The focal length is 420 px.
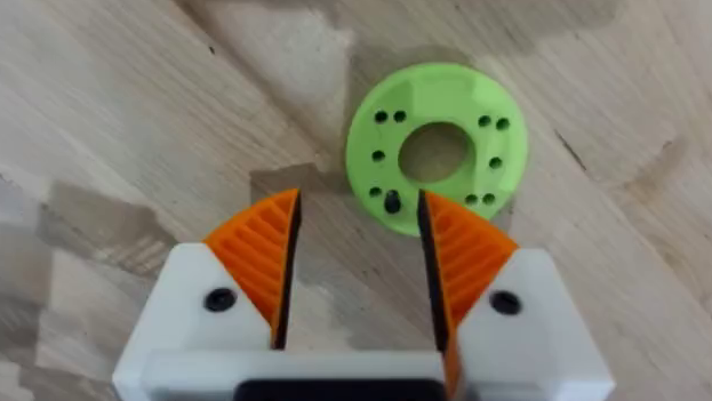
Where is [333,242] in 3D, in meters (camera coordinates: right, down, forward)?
(-0.013, 0.025, 0.242)

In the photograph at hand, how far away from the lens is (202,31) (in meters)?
0.202

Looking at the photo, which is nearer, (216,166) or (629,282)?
(216,166)

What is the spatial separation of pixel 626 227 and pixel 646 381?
4.66 inches

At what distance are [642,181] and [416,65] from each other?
142 mm

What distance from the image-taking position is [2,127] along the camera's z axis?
0.718ft

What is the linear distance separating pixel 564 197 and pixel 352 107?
128 mm

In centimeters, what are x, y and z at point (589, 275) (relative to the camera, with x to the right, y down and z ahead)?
(14.0, 4.5, 25.0)

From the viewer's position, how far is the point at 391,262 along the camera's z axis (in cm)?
24.7

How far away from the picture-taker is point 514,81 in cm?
21.1

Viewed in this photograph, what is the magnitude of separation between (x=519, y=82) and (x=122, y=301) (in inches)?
10.26

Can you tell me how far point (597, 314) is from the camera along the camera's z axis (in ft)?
0.853

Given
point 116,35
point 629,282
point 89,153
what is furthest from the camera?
point 629,282

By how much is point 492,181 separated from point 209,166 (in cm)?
14.8

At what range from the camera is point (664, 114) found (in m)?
0.217

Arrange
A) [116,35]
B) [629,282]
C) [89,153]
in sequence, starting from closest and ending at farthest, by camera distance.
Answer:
[116,35] < [89,153] < [629,282]

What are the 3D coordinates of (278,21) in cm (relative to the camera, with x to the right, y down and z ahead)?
(-3.7, -8.7, 20.0)

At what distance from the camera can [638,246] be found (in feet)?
0.799

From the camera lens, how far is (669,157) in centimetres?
22.5

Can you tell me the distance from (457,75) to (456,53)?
2.1cm

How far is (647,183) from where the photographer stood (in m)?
0.230

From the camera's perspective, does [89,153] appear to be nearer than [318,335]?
Yes
